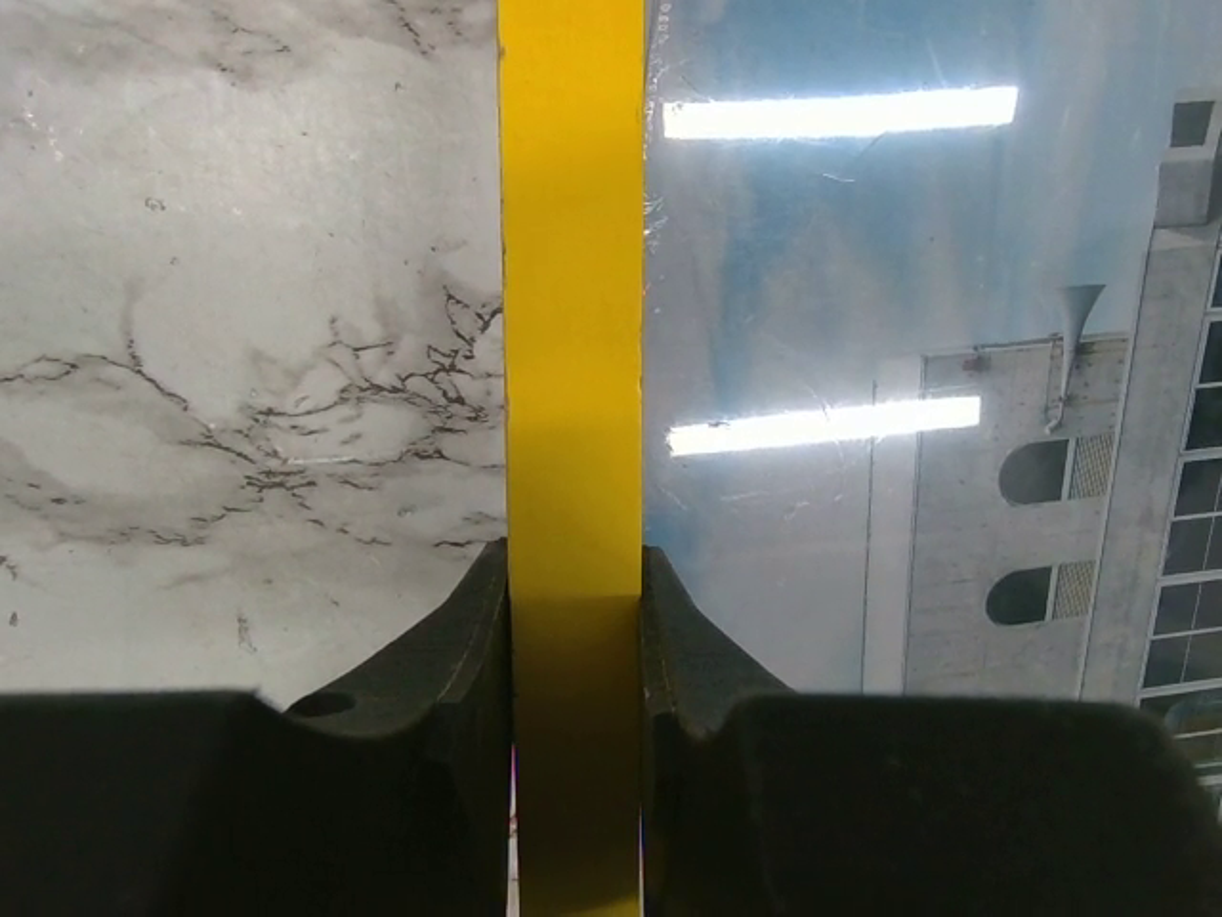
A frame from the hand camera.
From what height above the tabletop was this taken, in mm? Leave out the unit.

164

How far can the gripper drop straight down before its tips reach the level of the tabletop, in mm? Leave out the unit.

28

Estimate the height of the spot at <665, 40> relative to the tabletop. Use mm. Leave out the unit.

0

